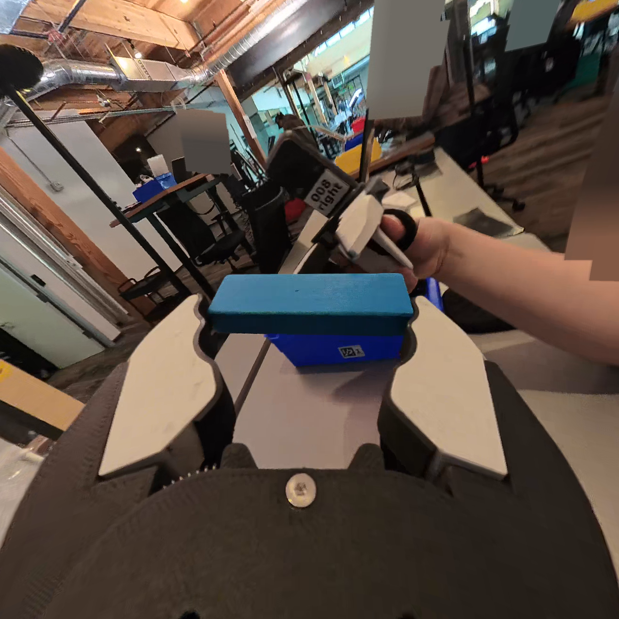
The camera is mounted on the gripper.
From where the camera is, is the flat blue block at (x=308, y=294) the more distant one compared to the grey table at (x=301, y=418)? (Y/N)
N
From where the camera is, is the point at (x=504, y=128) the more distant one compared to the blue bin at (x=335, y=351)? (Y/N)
Y
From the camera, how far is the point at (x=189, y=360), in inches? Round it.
around 3 in
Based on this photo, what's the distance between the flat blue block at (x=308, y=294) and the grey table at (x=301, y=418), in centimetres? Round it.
around 35 cm
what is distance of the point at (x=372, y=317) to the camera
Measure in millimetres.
around 112 mm
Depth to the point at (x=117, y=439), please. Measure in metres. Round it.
around 0.06 m
